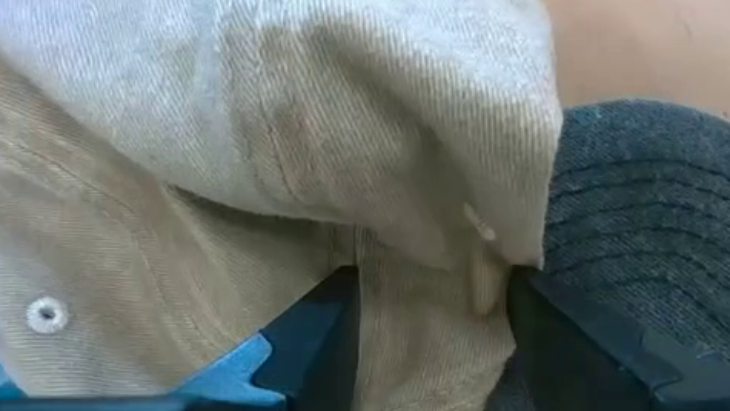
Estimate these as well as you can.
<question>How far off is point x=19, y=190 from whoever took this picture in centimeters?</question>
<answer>12.2 centimeters</answer>
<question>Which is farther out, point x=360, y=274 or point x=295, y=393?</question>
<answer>point x=360, y=274</answer>
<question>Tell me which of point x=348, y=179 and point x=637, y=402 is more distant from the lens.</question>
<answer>point x=348, y=179</answer>
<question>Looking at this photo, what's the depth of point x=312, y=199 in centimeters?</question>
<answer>9.8 centimeters</answer>
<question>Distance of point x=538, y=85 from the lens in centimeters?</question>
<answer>8.5 centimeters</answer>
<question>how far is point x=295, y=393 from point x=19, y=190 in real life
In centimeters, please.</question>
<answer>9.9 centimeters</answer>
